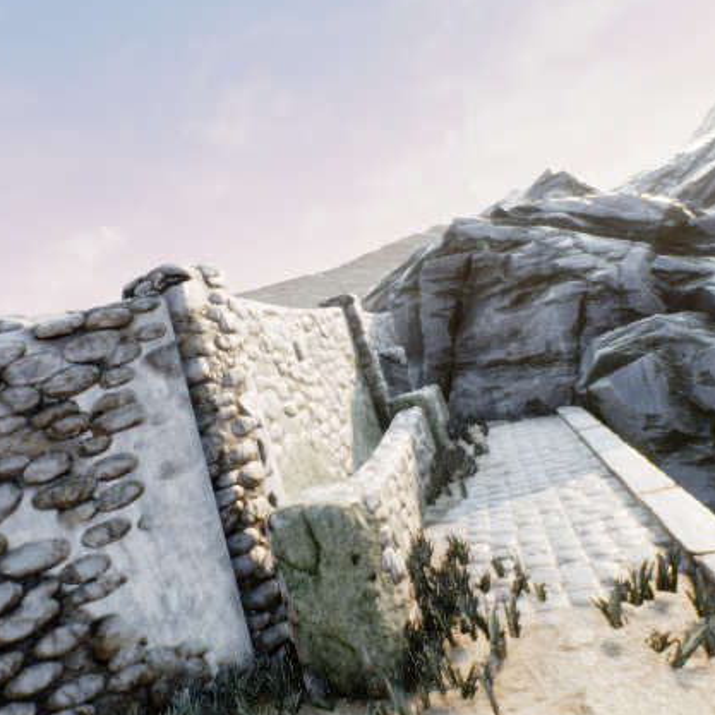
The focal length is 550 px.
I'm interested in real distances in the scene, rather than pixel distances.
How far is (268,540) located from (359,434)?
4.60 meters

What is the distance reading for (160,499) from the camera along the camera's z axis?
4.07m

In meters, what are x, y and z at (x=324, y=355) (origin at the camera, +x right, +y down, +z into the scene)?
(-0.52, -0.06, 8.05)

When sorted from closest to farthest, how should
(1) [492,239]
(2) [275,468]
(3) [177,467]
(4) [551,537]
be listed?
1. (3) [177,467]
2. (2) [275,468]
3. (4) [551,537]
4. (1) [492,239]

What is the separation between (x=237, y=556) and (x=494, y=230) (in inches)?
436

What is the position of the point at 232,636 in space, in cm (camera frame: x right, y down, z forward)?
(-94, 199, 419)

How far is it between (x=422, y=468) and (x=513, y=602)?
3861 mm

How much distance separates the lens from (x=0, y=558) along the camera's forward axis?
366 centimetres

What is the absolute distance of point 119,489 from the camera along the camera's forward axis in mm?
3972

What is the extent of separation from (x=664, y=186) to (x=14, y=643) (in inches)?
934

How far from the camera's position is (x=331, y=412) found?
7547 millimetres

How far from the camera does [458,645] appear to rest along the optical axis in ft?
13.8

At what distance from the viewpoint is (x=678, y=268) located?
37.1 ft

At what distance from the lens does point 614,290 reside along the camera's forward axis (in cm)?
1099

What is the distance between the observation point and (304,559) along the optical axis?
12.9ft

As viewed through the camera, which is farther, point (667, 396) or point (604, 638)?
point (667, 396)

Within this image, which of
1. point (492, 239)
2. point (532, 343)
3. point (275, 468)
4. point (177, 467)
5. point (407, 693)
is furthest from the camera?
point (492, 239)

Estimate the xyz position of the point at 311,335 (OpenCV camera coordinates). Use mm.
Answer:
(-685, -337, 7680)

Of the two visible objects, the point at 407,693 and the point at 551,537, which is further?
the point at 551,537

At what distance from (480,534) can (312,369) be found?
2.69 m

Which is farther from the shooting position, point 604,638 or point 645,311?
point 645,311

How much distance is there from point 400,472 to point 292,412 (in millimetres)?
1368

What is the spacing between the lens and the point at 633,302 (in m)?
10.8
